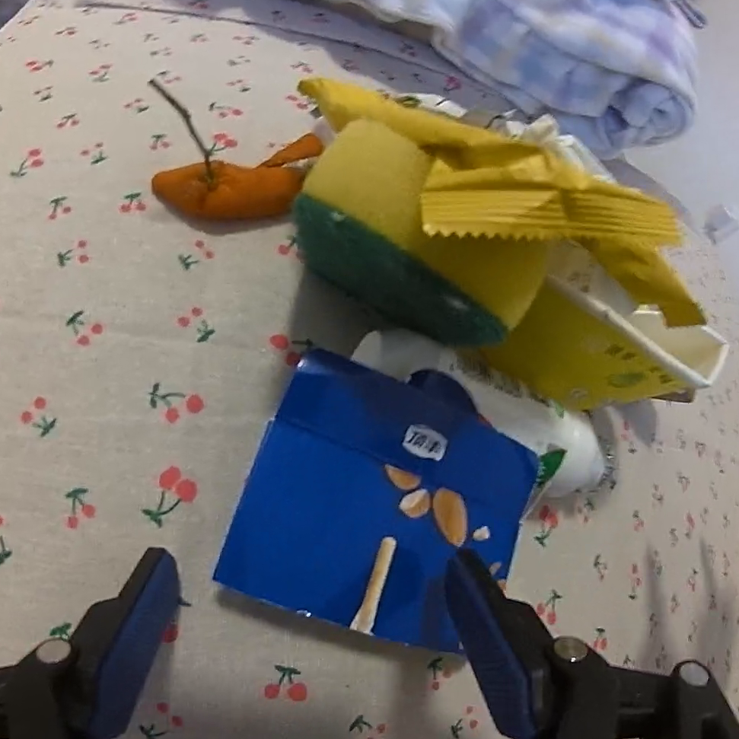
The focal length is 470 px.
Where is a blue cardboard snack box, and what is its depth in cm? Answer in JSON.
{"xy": [374, 476], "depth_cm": 12.5}
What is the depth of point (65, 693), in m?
0.06
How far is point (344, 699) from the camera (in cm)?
13.2
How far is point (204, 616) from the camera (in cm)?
12.6
